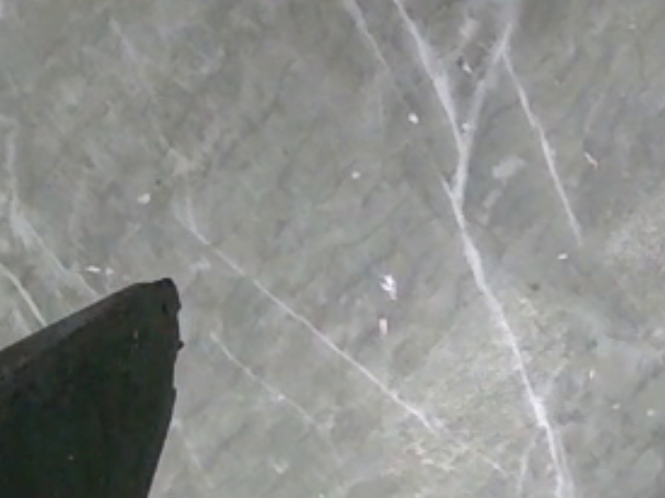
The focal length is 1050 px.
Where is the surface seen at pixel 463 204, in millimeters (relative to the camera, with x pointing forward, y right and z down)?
(292, 37, -13)

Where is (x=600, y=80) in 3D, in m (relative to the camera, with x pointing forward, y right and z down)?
(0.274, 0.073, -0.046)

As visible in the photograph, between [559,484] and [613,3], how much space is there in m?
0.147

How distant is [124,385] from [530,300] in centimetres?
18.1

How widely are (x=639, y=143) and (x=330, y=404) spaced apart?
0.120 metres

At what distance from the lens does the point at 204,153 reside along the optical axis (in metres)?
0.298

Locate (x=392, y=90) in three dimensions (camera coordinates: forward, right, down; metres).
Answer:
(0.284, 0.017, -0.043)

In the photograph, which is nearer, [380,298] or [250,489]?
[380,298]

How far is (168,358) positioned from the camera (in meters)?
0.154

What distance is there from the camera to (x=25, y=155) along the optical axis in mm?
306

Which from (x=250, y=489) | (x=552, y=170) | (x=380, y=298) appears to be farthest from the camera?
(x=250, y=489)

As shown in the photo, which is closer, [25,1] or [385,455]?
[25,1]

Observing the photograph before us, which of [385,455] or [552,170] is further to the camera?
[385,455]

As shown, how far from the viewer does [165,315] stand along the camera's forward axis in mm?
154

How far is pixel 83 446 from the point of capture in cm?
12.5

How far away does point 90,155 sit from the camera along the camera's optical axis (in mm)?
303

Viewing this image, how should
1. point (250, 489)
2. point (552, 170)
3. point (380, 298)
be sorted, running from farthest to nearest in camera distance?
point (250, 489) → point (380, 298) → point (552, 170)

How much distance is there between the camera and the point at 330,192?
29.6 centimetres

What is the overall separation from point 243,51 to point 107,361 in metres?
0.169

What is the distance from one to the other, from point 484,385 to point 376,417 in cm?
3.4

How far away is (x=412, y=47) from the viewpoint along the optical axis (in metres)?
0.279

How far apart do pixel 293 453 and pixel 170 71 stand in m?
0.119

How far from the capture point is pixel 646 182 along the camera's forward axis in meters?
0.282
